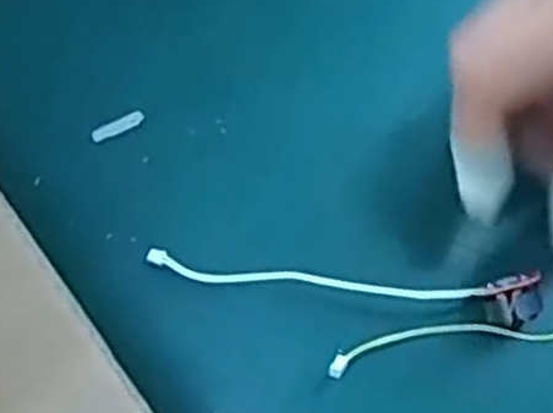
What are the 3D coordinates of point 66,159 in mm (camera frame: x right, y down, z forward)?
(-67, -15, 290)

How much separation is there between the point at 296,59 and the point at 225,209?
58mm

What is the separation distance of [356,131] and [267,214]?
0.041 meters

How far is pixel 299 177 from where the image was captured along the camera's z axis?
285 mm

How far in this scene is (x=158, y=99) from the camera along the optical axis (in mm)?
295

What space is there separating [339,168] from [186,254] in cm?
5.5

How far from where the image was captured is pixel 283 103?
295 millimetres

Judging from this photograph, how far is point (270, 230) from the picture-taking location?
0.279 meters

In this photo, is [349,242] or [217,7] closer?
[349,242]

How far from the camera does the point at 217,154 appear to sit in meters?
0.289

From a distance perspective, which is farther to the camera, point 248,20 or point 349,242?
point 248,20

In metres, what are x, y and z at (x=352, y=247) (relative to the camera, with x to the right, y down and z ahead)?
(0.023, 0.012, 0.274)

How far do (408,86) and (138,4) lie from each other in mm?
94

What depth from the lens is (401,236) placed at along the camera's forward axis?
0.903 ft

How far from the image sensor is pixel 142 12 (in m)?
0.303

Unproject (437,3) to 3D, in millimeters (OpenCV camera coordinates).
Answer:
(55, -70, 307)

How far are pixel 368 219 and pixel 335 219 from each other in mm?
10

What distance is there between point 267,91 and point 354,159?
0.122 feet

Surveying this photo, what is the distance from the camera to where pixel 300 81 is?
298mm

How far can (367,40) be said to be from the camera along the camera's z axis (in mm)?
304

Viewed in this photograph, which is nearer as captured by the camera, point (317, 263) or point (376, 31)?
point (317, 263)
